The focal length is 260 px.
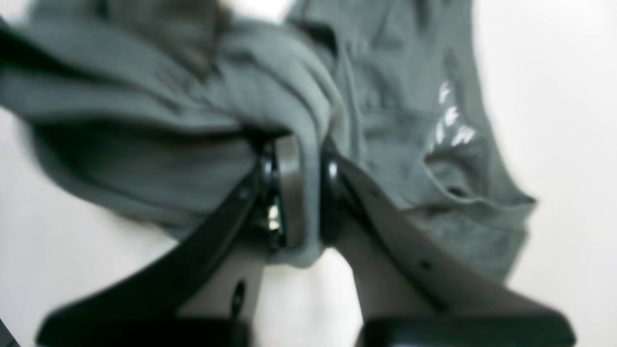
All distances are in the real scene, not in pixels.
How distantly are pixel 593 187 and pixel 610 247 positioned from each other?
0.052 metres

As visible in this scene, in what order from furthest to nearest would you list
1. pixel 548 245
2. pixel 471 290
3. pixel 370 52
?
pixel 548 245 > pixel 370 52 > pixel 471 290

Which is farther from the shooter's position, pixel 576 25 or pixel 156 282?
pixel 576 25

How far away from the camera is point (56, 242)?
0.162 m

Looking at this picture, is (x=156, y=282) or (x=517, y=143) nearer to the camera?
(x=156, y=282)

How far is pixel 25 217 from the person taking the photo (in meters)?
0.158

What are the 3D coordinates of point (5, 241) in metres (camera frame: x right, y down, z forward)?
(-0.188, 0.042, 0.159)

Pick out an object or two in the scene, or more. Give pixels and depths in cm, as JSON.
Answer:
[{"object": "t-shirt", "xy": [386, 97], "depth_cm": 14.1}]

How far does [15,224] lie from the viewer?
15.8 cm

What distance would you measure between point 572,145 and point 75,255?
0.329m

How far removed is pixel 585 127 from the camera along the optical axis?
171 millimetres

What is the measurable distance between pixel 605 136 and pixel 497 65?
9.4 cm

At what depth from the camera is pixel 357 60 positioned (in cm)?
13.8

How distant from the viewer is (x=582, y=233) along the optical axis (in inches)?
7.31

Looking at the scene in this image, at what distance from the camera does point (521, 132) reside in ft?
0.554

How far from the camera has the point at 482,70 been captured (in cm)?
15.7

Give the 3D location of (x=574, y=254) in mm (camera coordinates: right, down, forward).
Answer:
(192, 59, 188)
